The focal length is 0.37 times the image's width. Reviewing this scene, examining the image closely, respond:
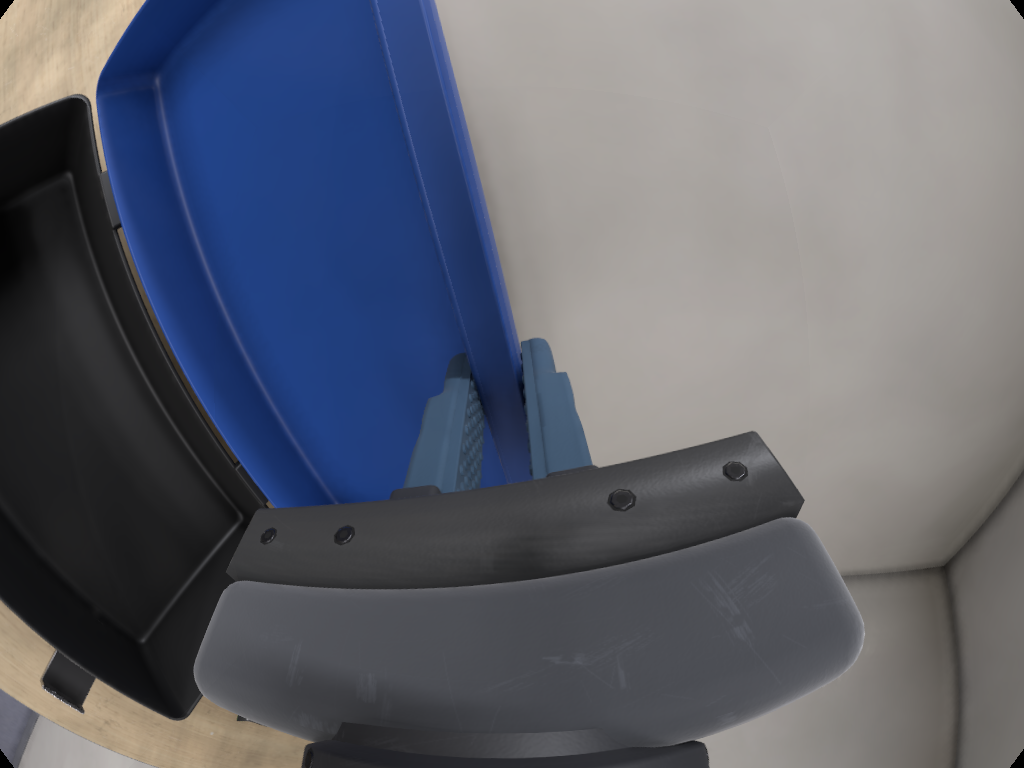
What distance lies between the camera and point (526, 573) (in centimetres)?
5.0

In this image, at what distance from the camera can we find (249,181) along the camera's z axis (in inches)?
6.01

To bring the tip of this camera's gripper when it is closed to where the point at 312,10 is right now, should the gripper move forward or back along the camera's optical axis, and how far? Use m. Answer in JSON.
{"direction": "back", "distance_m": 0.057}

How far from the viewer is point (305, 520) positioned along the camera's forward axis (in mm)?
67

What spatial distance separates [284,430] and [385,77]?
253 mm

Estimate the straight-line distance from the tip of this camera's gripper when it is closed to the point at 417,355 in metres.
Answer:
0.06

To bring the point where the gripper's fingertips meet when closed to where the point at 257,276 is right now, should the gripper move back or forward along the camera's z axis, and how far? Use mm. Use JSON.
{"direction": "forward", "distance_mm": 35}

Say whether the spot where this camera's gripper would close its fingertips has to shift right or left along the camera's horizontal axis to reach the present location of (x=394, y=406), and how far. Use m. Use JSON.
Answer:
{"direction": "left", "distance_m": 0.067}

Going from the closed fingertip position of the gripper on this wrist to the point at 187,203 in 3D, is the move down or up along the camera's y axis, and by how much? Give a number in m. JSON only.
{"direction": "up", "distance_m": 0.113}

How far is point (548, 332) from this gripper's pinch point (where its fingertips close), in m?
0.28

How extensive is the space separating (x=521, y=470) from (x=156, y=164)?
29.3 cm

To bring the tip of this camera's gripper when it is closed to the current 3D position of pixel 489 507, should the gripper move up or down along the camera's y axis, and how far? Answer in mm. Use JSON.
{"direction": "down", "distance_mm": 28}

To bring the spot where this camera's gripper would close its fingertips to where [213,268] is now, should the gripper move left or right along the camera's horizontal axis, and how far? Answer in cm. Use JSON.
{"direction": "left", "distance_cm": 19.7}

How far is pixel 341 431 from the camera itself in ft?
0.81

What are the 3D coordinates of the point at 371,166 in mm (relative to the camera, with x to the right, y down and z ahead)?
(-62, -96, 141)

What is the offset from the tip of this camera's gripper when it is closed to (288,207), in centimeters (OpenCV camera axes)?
(-11.3, -8.5, 0.6)

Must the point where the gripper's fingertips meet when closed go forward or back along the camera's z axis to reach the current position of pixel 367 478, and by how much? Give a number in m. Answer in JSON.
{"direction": "forward", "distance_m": 0.119}

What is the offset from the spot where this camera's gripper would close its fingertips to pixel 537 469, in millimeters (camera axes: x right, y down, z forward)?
(10, 27, -66)

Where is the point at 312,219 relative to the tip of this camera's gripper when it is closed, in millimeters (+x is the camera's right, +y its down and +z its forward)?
(-97, -76, 8)

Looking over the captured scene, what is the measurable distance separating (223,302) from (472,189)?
0.22 meters
